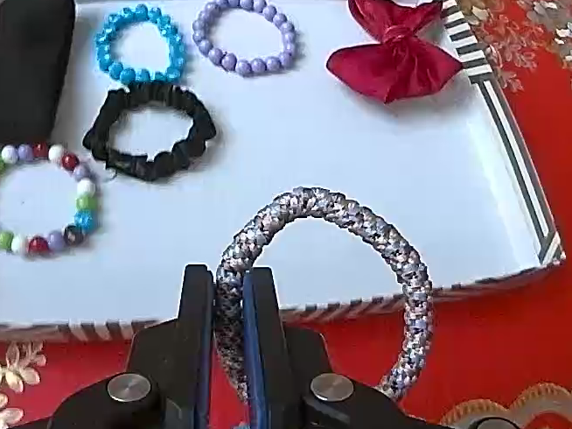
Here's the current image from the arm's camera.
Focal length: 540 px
Looking at a see-through print of this image from behind, is the red bow to the right or left of the black scrunchie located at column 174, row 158?
left

Relative to the black scrunchie, is steering to the right a move away from or toward it?
away from

Going by the picture, should the red bow be shifted left or right to make it more off-centre?
right

